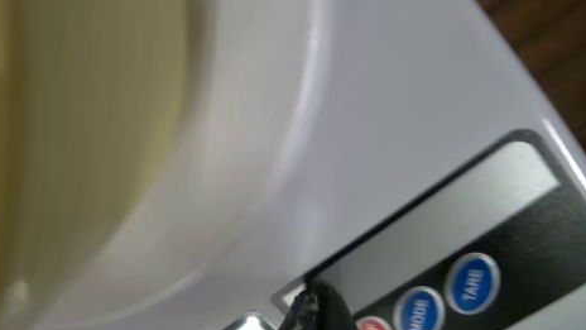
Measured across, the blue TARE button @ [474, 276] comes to 0.5 inches.
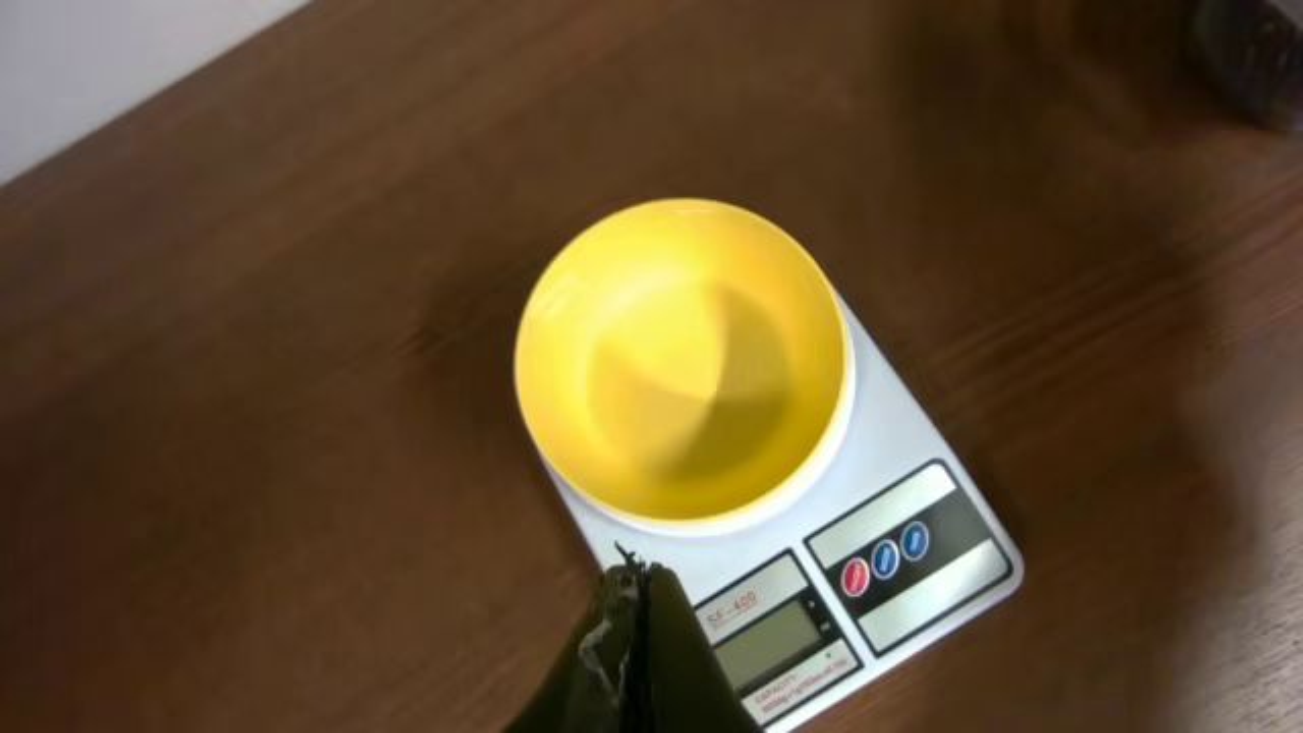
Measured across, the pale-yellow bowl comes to 4.7 inches.
